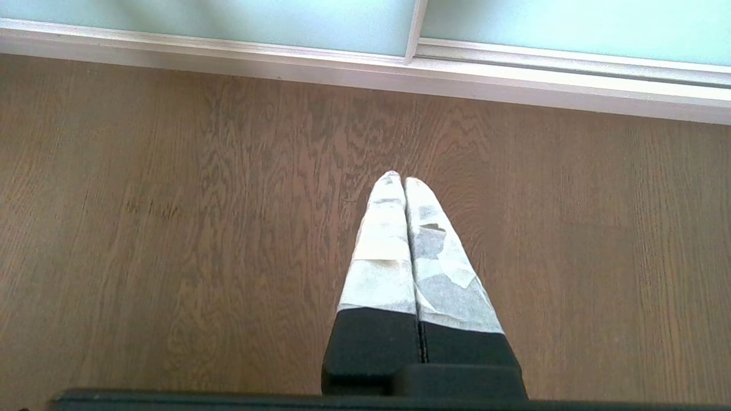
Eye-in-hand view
<question>Looking at this photo, what's the depth of the spot at pixel (455, 100) in centimeters? Just the number.</question>
<answer>68.0</answer>
<question>Looking at this photo, what's the depth of the spot at pixel (182, 32) in centimeters? Just the number.</question>
<answer>59.4</answer>
<question>i need the depth for the spot at pixel (609, 285)
Give it in centimeters. Just the number.</question>
<answer>63.7</answer>
<question>Estimate how far from the lens the spot at pixel (438, 183) is. Give it in centimeters. Just the number.</question>
<answer>65.1</answer>
<question>Find the depth of the spot at pixel (257, 219). Give it in centimeters. Just the number.</question>
<answer>63.7</answer>
<question>What is the Euclidean distance between the spot at pixel (533, 298) and the spot at pixel (257, 219) in centimeters? Just the number.</question>
<answer>49.7</answer>
<question>How far is the spot at pixel (487, 66) from me, looking through this camera in centimeters? Just the number.</question>
<answer>61.7</answer>
